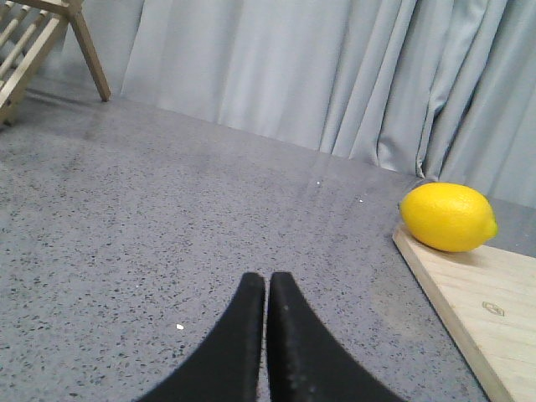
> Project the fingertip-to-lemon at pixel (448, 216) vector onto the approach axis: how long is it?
25.3 centimetres
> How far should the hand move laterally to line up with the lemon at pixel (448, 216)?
17.2 centimetres right
